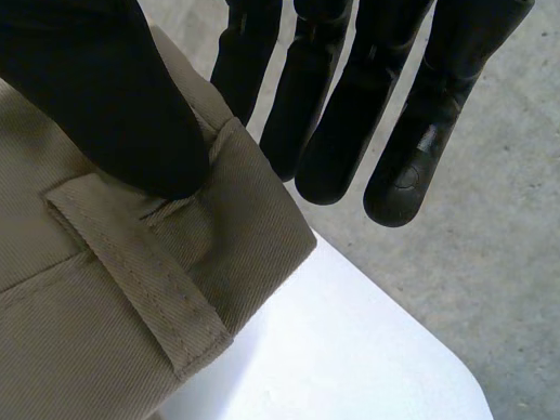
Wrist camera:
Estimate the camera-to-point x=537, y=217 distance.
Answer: 55.5 cm.
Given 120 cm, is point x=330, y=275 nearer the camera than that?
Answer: Yes.
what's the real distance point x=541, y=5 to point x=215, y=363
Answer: 54.0 cm.
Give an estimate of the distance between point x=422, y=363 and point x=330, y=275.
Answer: 14.4 cm.
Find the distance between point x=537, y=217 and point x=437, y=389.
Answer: 26.1 cm.
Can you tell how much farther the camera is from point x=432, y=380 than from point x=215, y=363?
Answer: 22.0 cm.
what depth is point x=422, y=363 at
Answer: 49.4 cm.
